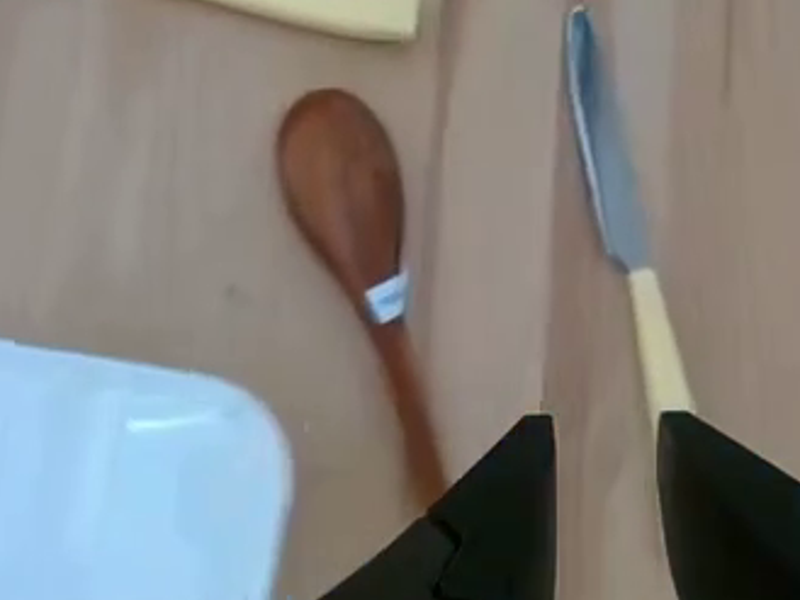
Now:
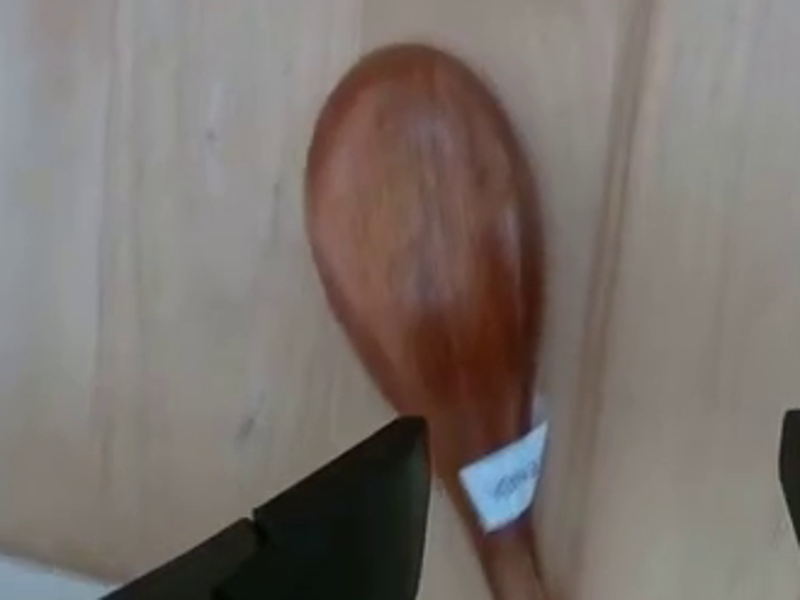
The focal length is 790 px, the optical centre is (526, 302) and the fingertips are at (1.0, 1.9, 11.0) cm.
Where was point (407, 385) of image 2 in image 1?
[335, 252]
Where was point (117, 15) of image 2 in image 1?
[163, 68]
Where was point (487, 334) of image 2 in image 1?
[378, 221]
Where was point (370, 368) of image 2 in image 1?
[312, 244]
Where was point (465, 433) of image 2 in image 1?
[367, 273]
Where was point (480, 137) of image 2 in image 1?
[371, 131]
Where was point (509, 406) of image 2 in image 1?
[389, 257]
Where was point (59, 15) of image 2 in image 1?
[128, 67]
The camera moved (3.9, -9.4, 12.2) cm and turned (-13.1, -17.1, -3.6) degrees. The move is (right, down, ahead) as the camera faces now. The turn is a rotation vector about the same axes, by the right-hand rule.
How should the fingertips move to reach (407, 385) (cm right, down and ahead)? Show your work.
In image 1: (335, 252)
Lens distortion: small
Without the rotation = (335, 252) rotated by (13.1, 17.1, 3.6) degrees = (582, 62)
Disparity in y = 62 − 385 = -323 px
Pixels from centre = 62 − 302 = -240 px
Depth = (focal length × move down − pixels from centre × move ahead) ÷ disparity = (790 × (-9.4) − (-240) × 12.2) ÷ (-323) = (-7426 − (-2928)) ÷ (-323) = -4498 ÷ (-323) = 13.9 cm
Right of the camera = (x − centre x) × depth ÷ focal length = (407 − 526) × 13.9 ÷ 790 = -2.1 cm
Down from the camera = (y − centre y) × depth ÷ focal length = (385 − 302) × 13.9 ÷ 790 = 1.5 cm
From the fingertips = (right, down, depth) − fingertips = (-2.1, 1.5, 13.9) − (1.0, 1.9, 11.0) = (-3.1, -0.4, 2.9) cm
Would closing now pinch that exact spot? no
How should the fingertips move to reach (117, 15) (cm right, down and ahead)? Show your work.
In image 1: (163, 68)
Lens distortion: small
Without the rotation = (163, 68) rotated by (13.1, 17.1, 3.6) degrees = (421, -132)
Disparity in x = 421 − 117 = 304 px
Pixels from centre = 421 − 526 = -105 px
Depth = (focal length × move right − pixels from centre × move ahead) ÷ disparity = (790 × 3.9 − (-105) × 12.2) ÷ 304 = (3081 − (-1281)) ÷ 304 = 4362 ÷ 304 = 14.3 cm
Right of the camera = (x − centre x) × depth ÷ focal length = (117 − 526) × 14.3 ÷ 790 = -7.4 cm
Down from the camera = (y − centre y) × depth ÷ focal length = (15 − 302) × 14.3 ÷ 790 = -5.2 cm
From the fingertips = (right, down, depth) − fingertips = (-7.4, -5.2, 14.3) − (1.0, 1.9, 11.0) = (-8.4, -7.1, 3.3) cm
Would closing now pinch that exact spot? no
